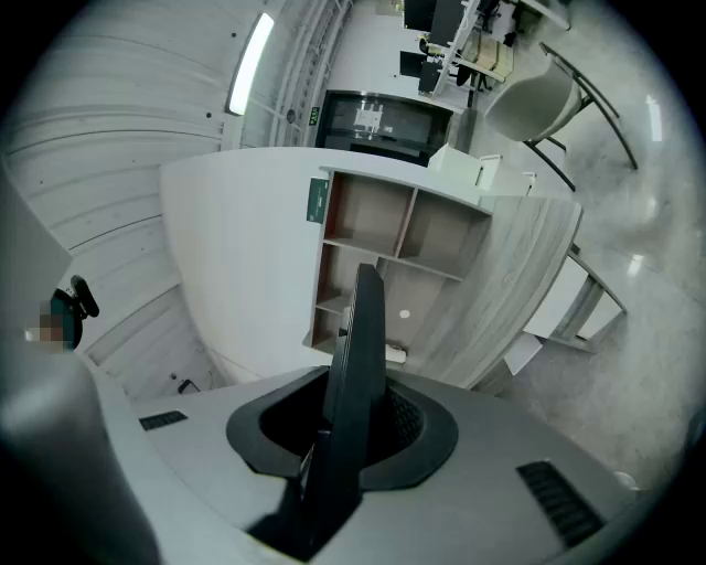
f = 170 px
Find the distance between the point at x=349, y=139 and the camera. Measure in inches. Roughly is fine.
~80in

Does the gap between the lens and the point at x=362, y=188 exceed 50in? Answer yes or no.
No

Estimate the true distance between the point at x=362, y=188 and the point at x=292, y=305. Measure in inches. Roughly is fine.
~30in

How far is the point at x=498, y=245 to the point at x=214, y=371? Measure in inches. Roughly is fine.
~127in

